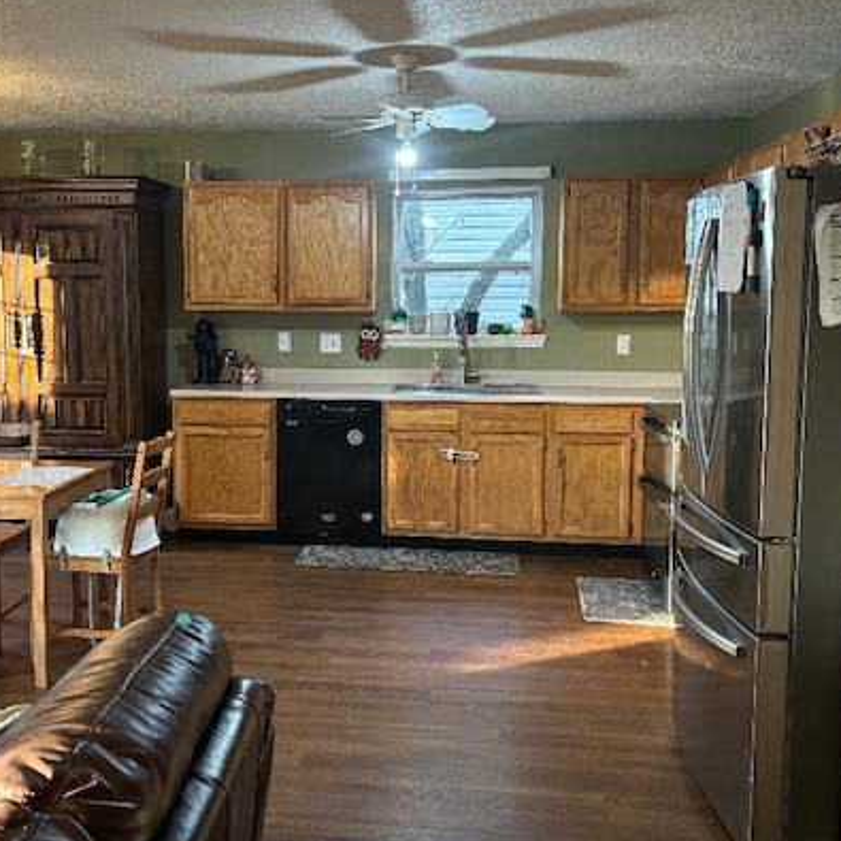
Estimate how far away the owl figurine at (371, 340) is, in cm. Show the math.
Endpoints: (371, 319), (368, 361)
True size ≈ 26.5 cm
Size in pixels = √((371 − 368)² + (361 − 319)²) = 42 px
Focal length ≈ 980 px
Depth = focal length × true size ÷ size in pixels = 980 × 26.5 ÷ 42 = 618.3 cm
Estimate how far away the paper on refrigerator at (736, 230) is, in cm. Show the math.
Endpoints: (738, 181), (729, 293)
True size ≈ 29.5 cm
Size in pixels = √((738 − 729)² + (293 − 181)²) = 112 px
Depth = focal length × true size ÷ size in pixels = 980 × 29.5 ÷ 112 = 258.1 cm
